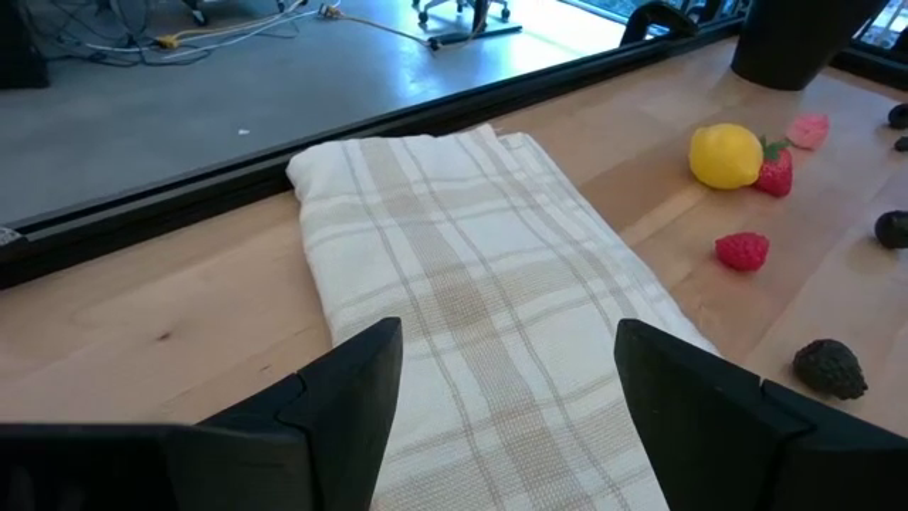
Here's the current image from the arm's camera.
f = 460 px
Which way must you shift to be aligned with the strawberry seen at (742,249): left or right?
Right.

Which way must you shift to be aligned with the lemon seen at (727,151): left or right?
Right.

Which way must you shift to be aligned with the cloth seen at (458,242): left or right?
Left.

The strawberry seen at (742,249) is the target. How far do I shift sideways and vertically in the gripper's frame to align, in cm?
Right by 15.9 cm / down by 3.2 cm.

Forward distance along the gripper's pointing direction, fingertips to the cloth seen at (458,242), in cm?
13.9 cm.

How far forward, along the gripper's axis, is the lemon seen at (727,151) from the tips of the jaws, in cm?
23.2 cm.

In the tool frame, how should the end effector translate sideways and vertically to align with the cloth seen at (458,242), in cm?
Left by 1.0 cm / down by 2.1 cm.

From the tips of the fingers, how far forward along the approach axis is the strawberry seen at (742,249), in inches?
6.4 in.

